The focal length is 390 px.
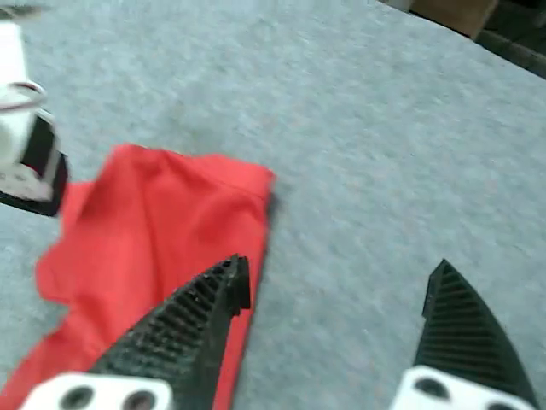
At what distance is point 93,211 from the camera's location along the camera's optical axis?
0.326m

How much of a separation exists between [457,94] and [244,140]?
7.75 inches

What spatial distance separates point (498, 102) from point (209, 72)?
266mm

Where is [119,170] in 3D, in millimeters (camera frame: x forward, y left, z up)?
(335, 128, 26)

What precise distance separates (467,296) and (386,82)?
0.964 ft

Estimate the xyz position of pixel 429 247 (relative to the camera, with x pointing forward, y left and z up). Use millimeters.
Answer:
(306, -127, -37)

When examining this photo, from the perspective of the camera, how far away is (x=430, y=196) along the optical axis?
32.0 cm

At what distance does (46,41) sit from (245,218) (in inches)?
11.26

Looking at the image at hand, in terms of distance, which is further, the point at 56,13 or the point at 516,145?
the point at 56,13

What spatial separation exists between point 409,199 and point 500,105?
0.409 ft

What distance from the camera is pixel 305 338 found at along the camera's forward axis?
288 mm

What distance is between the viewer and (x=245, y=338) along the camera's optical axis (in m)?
0.289

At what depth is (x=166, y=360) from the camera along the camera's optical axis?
0.084 meters

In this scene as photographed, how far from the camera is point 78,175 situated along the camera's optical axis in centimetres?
34.2

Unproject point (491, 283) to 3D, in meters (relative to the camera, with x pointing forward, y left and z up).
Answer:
(0.294, -0.169, -0.063)

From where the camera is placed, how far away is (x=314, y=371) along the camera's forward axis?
11.00 inches

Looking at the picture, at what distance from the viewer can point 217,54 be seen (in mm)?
381

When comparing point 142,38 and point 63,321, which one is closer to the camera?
point 63,321

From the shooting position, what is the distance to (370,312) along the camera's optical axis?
0.292m
